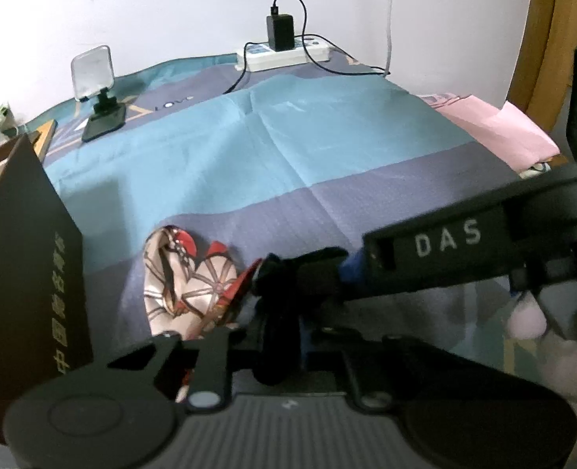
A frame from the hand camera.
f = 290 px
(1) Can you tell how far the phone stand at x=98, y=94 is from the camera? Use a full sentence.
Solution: The range from the camera to the phone stand at x=98, y=94 is 13.2 in.
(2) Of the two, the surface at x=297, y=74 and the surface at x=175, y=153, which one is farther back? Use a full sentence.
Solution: Comparing the surface at x=297, y=74 with the surface at x=175, y=153, the object at greater depth is the surface at x=297, y=74.
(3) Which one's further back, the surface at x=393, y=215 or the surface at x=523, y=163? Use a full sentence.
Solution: Of the two, the surface at x=393, y=215 and the surface at x=523, y=163, the farther is the surface at x=523, y=163.
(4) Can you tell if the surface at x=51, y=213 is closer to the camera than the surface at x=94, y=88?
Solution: yes
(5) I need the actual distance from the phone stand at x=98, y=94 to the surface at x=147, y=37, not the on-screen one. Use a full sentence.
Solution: The phone stand at x=98, y=94 and the surface at x=147, y=37 are 6.3 in apart.
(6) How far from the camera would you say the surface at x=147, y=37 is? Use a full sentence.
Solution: The distance between the lens and the surface at x=147, y=37 is 15.6 in.
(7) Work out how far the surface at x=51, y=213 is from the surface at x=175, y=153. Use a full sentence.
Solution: In the real scene, the surface at x=51, y=213 and the surface at x=175, y=153 are separated by 5.9 in, point to point.
